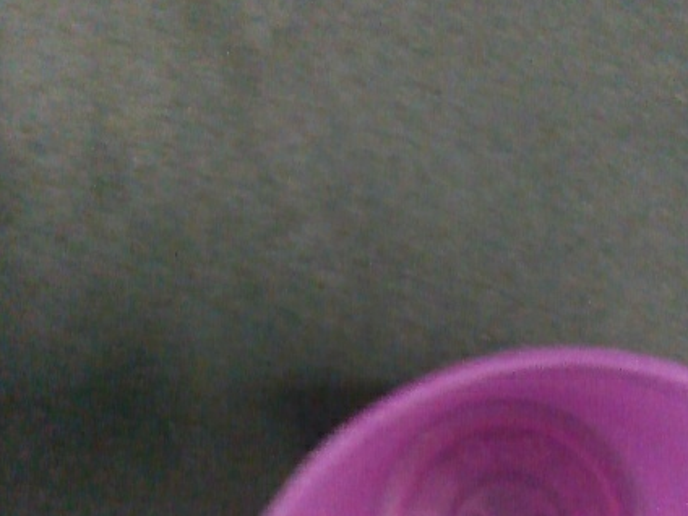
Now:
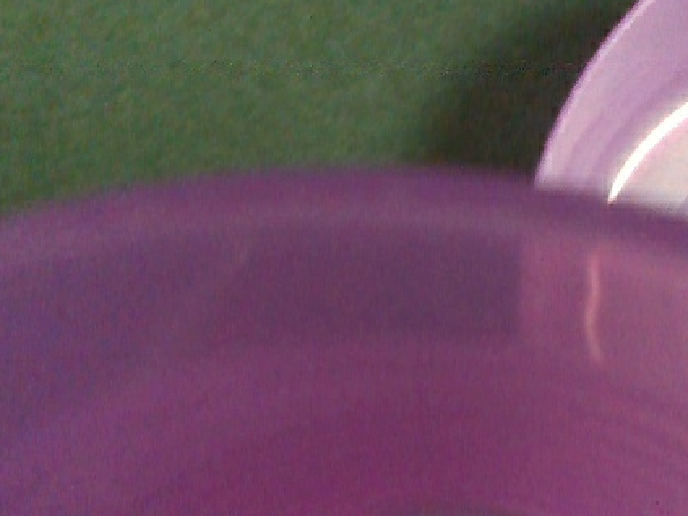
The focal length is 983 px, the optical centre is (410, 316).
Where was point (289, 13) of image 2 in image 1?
out of view
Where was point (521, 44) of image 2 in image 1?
out of view
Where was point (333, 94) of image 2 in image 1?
out of view
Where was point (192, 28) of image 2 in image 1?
out of view
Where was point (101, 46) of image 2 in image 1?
out of view
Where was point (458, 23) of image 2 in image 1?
out of view
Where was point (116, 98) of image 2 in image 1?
out of view
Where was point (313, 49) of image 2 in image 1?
out of view
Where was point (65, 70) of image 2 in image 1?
out of view
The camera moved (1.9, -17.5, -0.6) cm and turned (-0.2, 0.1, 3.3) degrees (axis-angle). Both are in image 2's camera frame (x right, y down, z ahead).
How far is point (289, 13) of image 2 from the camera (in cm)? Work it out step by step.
Same point in image 1: out of view, so can't triangulate
Estimated depth ≈ 19.5 cm
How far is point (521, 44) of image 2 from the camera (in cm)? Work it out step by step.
Same point in image 1: out of view, so can't triangulate
Estimated depth ≈ 19.4 cm
